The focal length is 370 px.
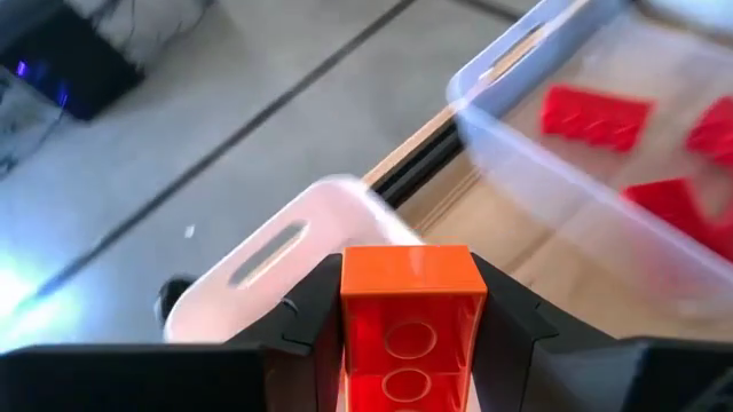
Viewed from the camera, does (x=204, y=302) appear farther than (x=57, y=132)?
No

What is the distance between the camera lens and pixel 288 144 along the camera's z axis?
1.572 m

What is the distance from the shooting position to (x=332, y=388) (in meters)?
0.080

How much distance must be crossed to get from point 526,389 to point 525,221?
20.7 cm

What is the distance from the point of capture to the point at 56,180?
200.3cm

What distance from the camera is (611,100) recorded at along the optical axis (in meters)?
0.246

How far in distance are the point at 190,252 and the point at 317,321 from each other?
5.143 ft

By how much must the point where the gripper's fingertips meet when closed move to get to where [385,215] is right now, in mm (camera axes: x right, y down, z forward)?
(-1, -15, 98)

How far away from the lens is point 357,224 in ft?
0.887

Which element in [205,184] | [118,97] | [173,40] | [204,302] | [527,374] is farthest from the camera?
[173,40]

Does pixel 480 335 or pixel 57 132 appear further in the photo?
pixel 57 132

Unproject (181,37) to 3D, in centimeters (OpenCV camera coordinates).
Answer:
(-117.2, -107.6, 229.9)

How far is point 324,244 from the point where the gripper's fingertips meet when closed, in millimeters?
161

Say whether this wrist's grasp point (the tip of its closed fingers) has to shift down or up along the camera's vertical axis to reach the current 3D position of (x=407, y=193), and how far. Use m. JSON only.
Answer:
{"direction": "up", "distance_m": 0.031}

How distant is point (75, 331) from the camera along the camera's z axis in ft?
4.783

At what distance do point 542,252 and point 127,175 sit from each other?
2063 millimetres

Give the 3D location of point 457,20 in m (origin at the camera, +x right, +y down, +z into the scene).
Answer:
(0.388, -0.831, 1.618)

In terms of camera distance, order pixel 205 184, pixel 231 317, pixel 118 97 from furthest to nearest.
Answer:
pixel 118 97 > pixel 205 184 > pixel 231 317

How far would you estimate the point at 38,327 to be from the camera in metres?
1.523

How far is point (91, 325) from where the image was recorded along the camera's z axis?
1446mm

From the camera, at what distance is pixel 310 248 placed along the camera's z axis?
0.844ft

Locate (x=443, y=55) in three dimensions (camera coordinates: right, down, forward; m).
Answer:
(0.310, -0.639, 1.535)

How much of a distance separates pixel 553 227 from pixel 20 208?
2649 millimetres

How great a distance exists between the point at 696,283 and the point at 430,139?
185 millimetres

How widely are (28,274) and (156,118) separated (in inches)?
37.14

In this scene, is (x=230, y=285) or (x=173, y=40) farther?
(x=173, y=40)

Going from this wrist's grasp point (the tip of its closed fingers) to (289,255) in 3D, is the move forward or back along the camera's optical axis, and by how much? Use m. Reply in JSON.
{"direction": "forward", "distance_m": 0.136}
